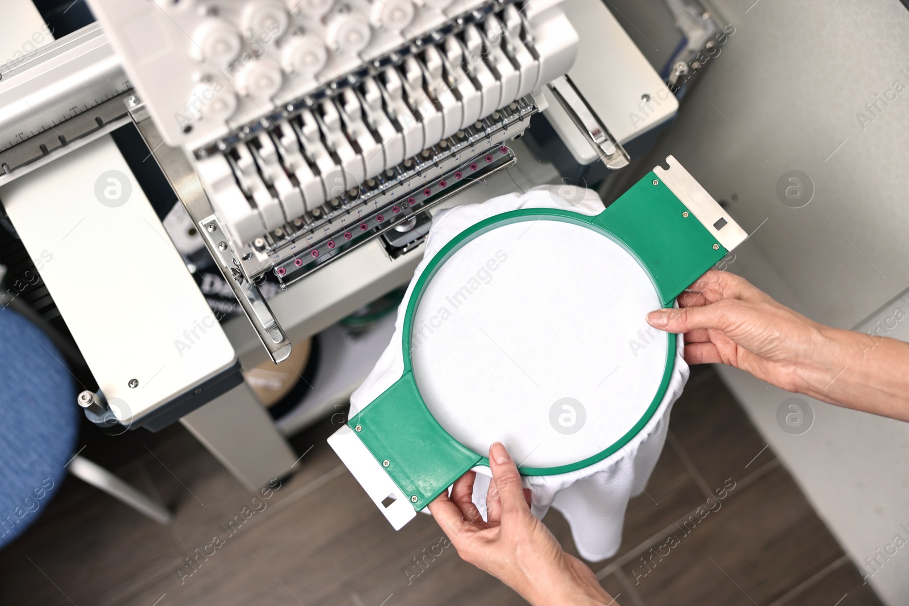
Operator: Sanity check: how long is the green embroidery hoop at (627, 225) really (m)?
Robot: ~0.369 m
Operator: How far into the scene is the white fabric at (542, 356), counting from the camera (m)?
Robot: ~0.778 m
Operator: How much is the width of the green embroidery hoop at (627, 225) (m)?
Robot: ~0.217 m
